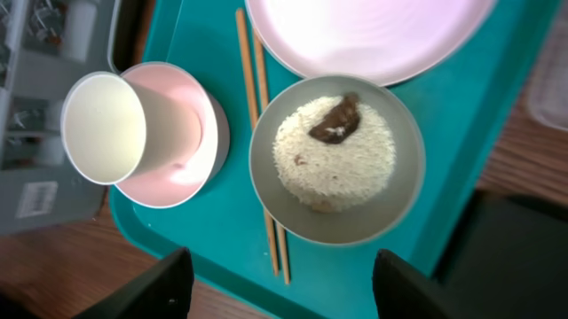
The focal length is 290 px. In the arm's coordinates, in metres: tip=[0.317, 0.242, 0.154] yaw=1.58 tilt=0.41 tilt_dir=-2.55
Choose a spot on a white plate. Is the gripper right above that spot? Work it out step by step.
White plate: pixel (379, 40)
Where the gripper would land: (324, 185)
Gap right in the image ≈ 0.040 m
Gap up in the image ≈ 0.116 m
Image right, in the arm's axes = (cos(yaw), sin(yaw)) = (cos(1.58), sin(1.58)) = (-0.009, 1.000)
Image up, in the arm's axes = (-sin(yaw), cos(yaw)) = (-1.000, -0.009)
Move = gap right × image right + gap up × image up = 0.040 × (-0.009, 1.000) + 0.116 × (-1.000, -0.009) = (-0.116, 0.039) m
New position = tip + move = (0.317, 0.242) + (-0.116, 0.039) = (0.201, 0.281) m
Length of the move = √((-0.116)² + 0.039²) = 0.122 m
Lined up (within 0.02 m)? 0.122 ≥ 0.02, so no
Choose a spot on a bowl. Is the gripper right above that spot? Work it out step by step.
Bowl: pixel (351, 226)
Where the gripper would land: (324, 185)
Gap right in the image ≈ 0.023 m
Gap up in the image ≈ -0.026 m
Image right, in the arm's axes = (cos(yaw), sin(yaw)) = (cos(1.58), sin(1.58)) = (-0.009, 1.000)
Image up, in the arm's axes = (-sin(yaw), cos(yaw)) = (-1.000, -0.009)
Move = gap right × image right + gap up × image up = 0.023 × (-0.009, 1.000) + (-0.026) × (-1.000, -0.009) = (0.026, 0.023) m
New position = tip + move = (0.317, 0.242) + (0.026, 0.023) = (0.343, 0.265) m
Length of the move = √(0.026² + 0.023²) = 0.035 m
Lined up (within 0.02 m)? 0.035 ≥ 0.02, so no
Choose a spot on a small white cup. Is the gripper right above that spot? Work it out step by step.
Small white cup: pixel (130, 129)
Where the gripper would land: (324, 185)
Gap right in the image ≈ -0.132 m
Gap up in the image ≈ 0.045 m
Image right, in the arm's axes = (cos(yaw), sin(yaw)) = (cos(1.58), sin(1.58)) = (-0.009, 1.000)
Image up, in the arm's axes = (-sin(yaw), cos(yaw)) = (-1.000, -0.009)
Move = gap right × image right + gap up × image up = -0.132 × (-0.009, 1.000) + 0.045 × (-1.000, -0.009) = (-0.044, -0.132) m
New position = tip + move = (0.317, 0.242) + (-0.044, -0.132) = (0.273, 0.110) m
Length of the move = √((-0.044)² + (-0.132)²) = 0.139 m
Lined up (within 0.02 m)? 0.139 ≥ 0.02, so no
